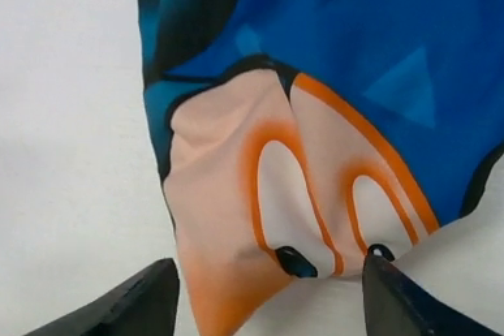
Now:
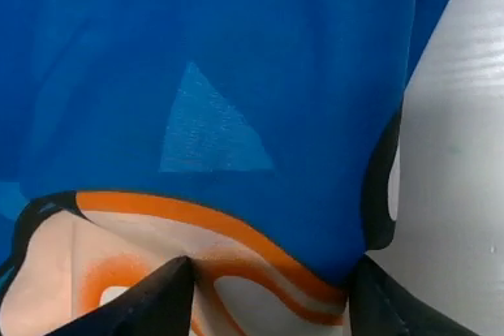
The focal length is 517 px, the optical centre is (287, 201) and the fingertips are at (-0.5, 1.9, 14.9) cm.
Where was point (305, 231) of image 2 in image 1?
[434, 174]
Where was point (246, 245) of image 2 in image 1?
[389, 165]
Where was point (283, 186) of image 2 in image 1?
[434, 142]
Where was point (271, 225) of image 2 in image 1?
[414, 160]
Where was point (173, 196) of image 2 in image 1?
[361, 112]
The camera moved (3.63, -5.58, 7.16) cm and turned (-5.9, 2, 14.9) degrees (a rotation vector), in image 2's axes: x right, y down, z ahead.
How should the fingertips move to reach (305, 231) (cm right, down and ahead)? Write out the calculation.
Same point in image 1: (434, 174)
Lens distortion: small
With the camera's turn undone = (434, 174) rotated by (5.9, -2, -14.9) degrees = (398, 86)
Disparity in y = 86 − 231 = -145 px
Pixels from centre = 86 − 201 = -115 px
Depth = (focal length × move down − pixels from centre × move ahead) ÷ disparity = (517 × (-5.58) − (-115) × 7.16) ÷ (-145) = (-2884.86 − (-823.4)) ÷ (-145) = -2061.46 ÷ (-145) = 14.2 cm
Right of the camera = (x − centre x) × depth ÷ focal length = (305 − 287) × 14.2 ÷ 517 = 0.5 cm
Down from the camera = (y − centre y) × depth ÷ focal length = (231 − 201) × 14.2 ÷ 517 = 0.8 cm
From the fingertips = (right, down, depth) − fingertips = (0.5, 0.8, 14.2) − (-0.5, 1.9, 14.9) = (1.0, -1.1, -0.7) cm
Between the fingers? maybe
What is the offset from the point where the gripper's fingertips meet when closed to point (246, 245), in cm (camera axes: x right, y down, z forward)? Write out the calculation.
Same point in image 1: (389, 165)
Lens distortion: small
With the camera's turn undone = (389, 165) rotated by (5.9, -2, -14.9) degrees = (352, 89)
Disparity in y = 89 − 245 = -156 px
Pixels from centre = 89 − 201 = -112 px
Depth = (focal length × move down − pixels from centre × move ahead) ÷ disparity = (517 × (-5.58) − (-112) × 7.16) ÷ (-156) = (-2884.86 − (-801.92)) ÷ (-156) = -2082.94 ÷ (-156) = 13.4 cm
Right of the camera = (x − centre x) × depth ÷ focal length = (246 − 287) × 13.4 ÷ 517 = -1.1 cm
Down from the camera = (y − centre y) × depth ÷ focal length = (245 − 201) × 13.4 ÷ 517 = 1.1 cm
From the fingertips = (right, down, depth) − fingertips = (-1.1, 1.1, 13.4) − (-0.5, 1.9, 14.9) = (-0.6, -0.8, -1.5) cm
Between the fingers? maybe
